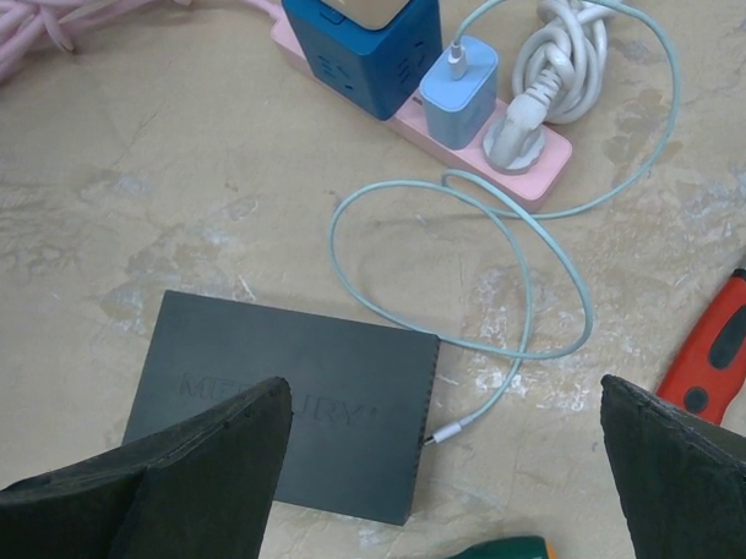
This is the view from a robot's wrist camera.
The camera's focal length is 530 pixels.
Q: In the camera image, is the blue block seen at (458,98) up or down from the pink adapter seen at (527,186)?
A: Up.
Q: Toward which side of the image, left or right, must the pink adapter seen at (527,186) move to be horizontally centred?
A: Left.
Q: Would the gripper's fingertips pass the pink adapter seen at (527,186) on a forward move of 7 cm?
A: Nope.
